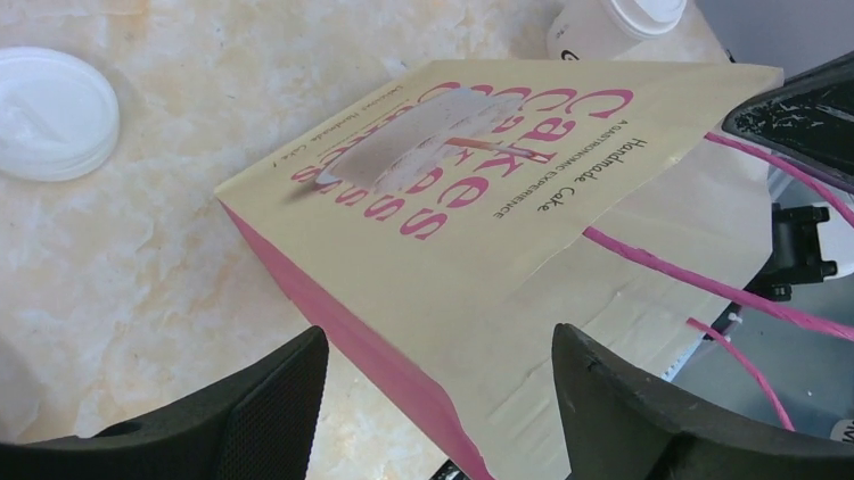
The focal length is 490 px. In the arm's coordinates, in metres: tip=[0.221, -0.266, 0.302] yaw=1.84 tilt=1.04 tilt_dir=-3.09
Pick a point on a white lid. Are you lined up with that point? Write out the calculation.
White lid: at (34, 110)
Going straight down, the gripper lands at: (420, 336)
Error right in the image ~ -0.205 m
Error up in the image ~ 0.153 m
Image right, in the arm's axes = (cos(yaw), sin(yaw)) = (cos(1.84), sin(1.84)) = (-0.266, 0.964)
Image up, in the arm's axes = (-sin(yaw), cos(yaw)) = (-0.964, -0.266)
Move = error right * image right + error up * image up = -0.205 * (-0.266, 0.964) + 0.153 * (-0.964, -0.266) = (-0.093, -0.238) m
Goal = tip + move = (0.221, -0.266) + (-0.093, -0.238) = (0.128, -0.504) m
Distance to move = sqrt((-0.093)**2 + (-0.238)**2) = 0.256 m
Lined up (within 0.02 m)? 0.256 >= 0.02, so no
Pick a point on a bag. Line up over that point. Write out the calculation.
Bag: at (440, 270)
Going straight down, the gripper lands at: (420, 336)
Error right in the image ~ 0.012 m
Error up in the image ~ 0.025 m
Image right, in the arm's axes = (cos(yaw), sin(yaw)) = (cos(1.84), sin(1.84)) = (-0.266, 0.964)
Image up, in the arm's axes = (-sin(yaw), cos(yaw)) = (-0.964, -0.266)
Move = error right * image right + error up * image up = 0.012 * (-0.266, 0.964) + 0.025 * (-0.964, -0.266) = (-0.027, 0.005) m
Goal = tip + move = (0.221, -0.266) + (-0.027, 0.005) = (0.194, -0.261) m
Distance to move = sqrt((-0.027)**2 + 0.005**2) = 0.027 m
Lined up to begin with (within 0.02 m)? 0.027 >= 0.02, so no
